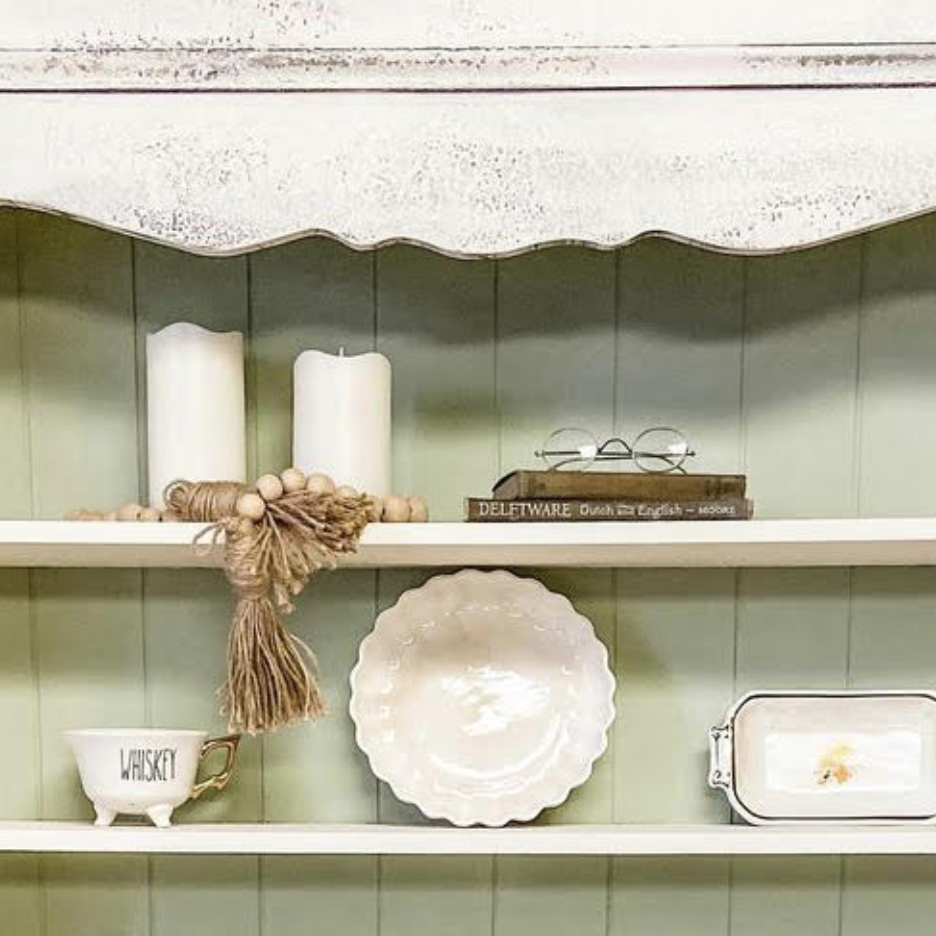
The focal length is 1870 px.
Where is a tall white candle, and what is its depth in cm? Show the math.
Position in the image: (195, 406)
Opposite edges: (193, 481), (197, 325)
Span in the image = sqrt((197 - 193)**2 + (481 - 325)**2) = 156 px
Actual span ~ 11.5 cm
Depth = focal length * actual span / span in the image = 1870 * 11.5 / 156 = 137.9 cm
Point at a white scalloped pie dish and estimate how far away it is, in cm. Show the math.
Position in the image: (483, 698)
Opposite edges: (352, 687), (615, 708)
Span in the image = sqrt((615 - 352)**2 + (708 - 687)**2) = 264 px
Actual span ~ 20.2 cm
Depth = focal length * actual span / span in the image = 1870 * 20.2 / 264 = 143.1 cm
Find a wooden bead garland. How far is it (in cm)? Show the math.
Position in the image: (271, 575)
Opposite edges: (264, 733), (275, 475)
Span in the image = sqrt((275 - 264)**2 + (733 - 475)**2) = 258 px
Actual span ~ 18.1 cm
Depth = focal length * actual span / span in the image = 1870 * 18.1 / 258 = 131.2 cm
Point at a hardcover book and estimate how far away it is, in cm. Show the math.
Position in the image: (610, 508)
Opposite edges: (468, 512), (752, 508)
Span in the image = sqrt((752 - 468)**2 + (512 - 508)**2) = 284 px
Actual span ~ 20.2 cm
Depth = focal length * actual span / span in the image = 1870 * 20.2 / 284 = 133.0 cm
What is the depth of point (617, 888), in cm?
145.6
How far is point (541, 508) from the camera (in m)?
1.321
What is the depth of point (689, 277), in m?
1.428
